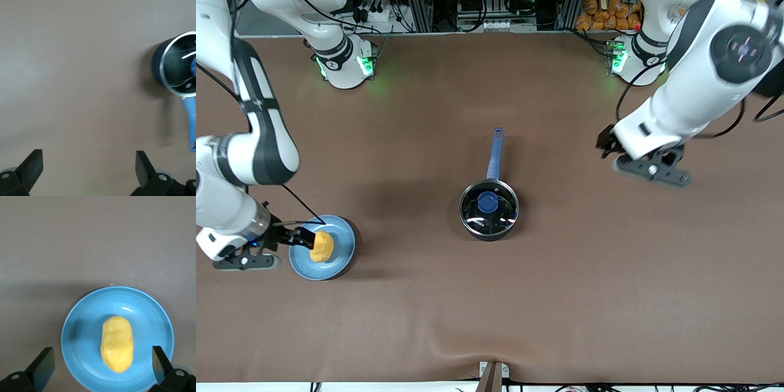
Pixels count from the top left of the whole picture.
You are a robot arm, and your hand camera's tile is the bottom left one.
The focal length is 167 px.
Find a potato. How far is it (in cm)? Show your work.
Pixel: (117, 344)
Edge pixels: (117, 315), (117, 372)
Apparent span = 372 - 315 = 57 px
Real span: about 8.9 cm
Distance = focal length * real span / apparent span = 167 * 8.9 / 57 = 26.1 cm
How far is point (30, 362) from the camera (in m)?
0.313
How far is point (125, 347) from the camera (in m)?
0.254
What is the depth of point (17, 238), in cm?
30.7
